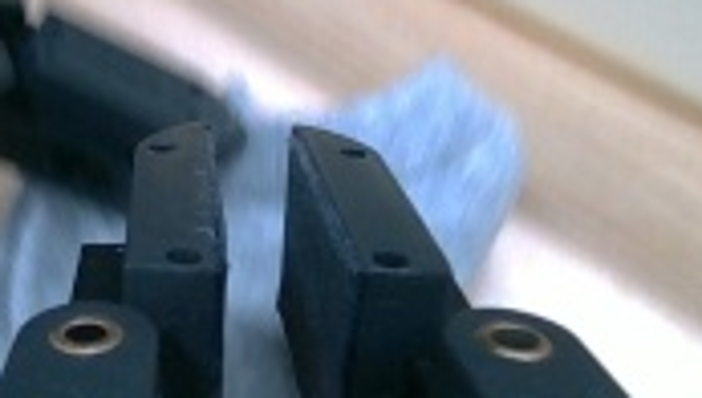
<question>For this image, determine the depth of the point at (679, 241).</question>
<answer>17.6 centimetres</answer>
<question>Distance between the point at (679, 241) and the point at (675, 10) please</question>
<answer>4.2 centimetres</answer>
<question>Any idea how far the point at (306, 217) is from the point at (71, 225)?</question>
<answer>6.8 centimetres</answer>
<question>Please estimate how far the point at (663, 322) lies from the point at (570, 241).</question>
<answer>2.1 centimetres</answer>
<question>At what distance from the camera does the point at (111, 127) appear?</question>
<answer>13.4 centimetres</answer>
